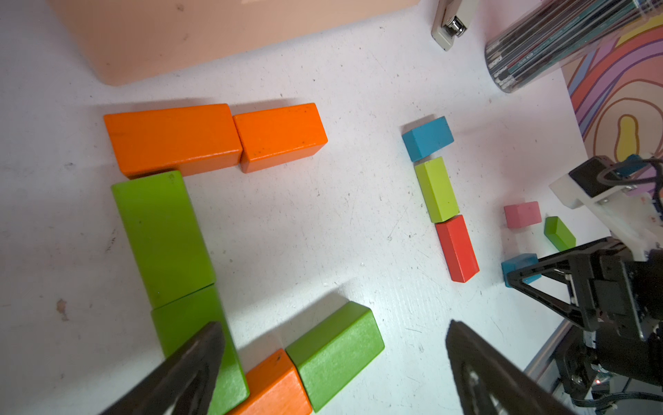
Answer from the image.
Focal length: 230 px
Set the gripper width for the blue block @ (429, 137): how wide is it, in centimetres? 2.8 cm
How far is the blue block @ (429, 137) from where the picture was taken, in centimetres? 23.7 cm
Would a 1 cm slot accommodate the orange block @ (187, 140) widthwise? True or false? false
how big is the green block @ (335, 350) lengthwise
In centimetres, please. 5.8 cm
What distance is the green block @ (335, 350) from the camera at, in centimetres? 14.6 cm
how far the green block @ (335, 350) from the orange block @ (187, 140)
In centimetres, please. 14.5 cm
